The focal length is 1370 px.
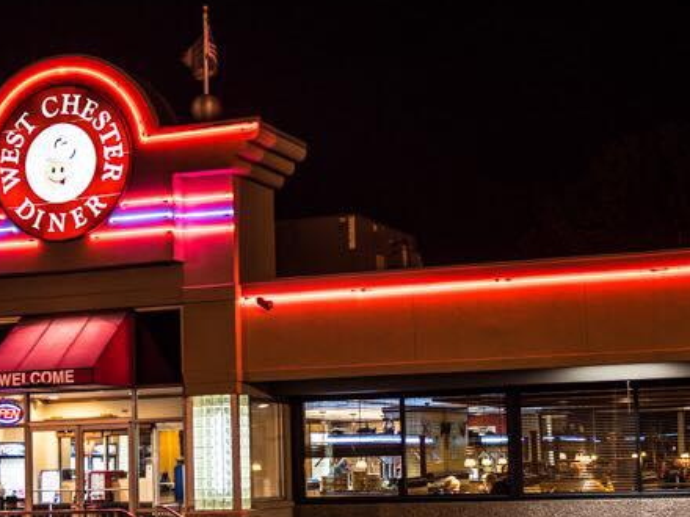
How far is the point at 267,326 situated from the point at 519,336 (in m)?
4.22

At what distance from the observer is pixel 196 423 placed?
74.1 feet

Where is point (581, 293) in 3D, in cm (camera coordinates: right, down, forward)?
(365, 55, 2137)

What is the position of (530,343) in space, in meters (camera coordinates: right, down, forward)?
(2.91, 1.34, 21.55)

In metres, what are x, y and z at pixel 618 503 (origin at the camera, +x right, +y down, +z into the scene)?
(4.34, 3.89, 21.77)

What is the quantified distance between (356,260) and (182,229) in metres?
4.19

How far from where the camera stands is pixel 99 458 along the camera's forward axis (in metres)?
23.7

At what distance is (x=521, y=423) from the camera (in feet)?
74.1

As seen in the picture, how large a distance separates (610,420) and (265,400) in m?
5.74

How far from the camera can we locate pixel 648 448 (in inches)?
864

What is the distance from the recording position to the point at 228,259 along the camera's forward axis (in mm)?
22853

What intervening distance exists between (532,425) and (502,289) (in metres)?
2.50

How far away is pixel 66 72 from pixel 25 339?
4627 mm

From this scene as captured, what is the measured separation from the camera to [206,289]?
902 inches

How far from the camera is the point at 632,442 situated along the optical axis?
72.3ft

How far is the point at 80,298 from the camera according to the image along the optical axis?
23.6 meters

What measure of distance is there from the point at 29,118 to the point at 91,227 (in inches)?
93.1

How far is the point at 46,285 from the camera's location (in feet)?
78.5
